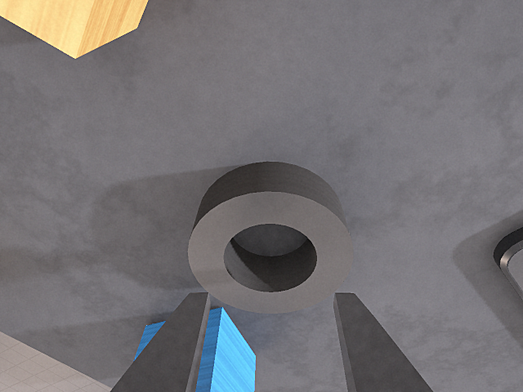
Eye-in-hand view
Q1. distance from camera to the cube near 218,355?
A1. 145 mm

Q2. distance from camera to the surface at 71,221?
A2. 138 mm

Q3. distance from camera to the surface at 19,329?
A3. 177 mm

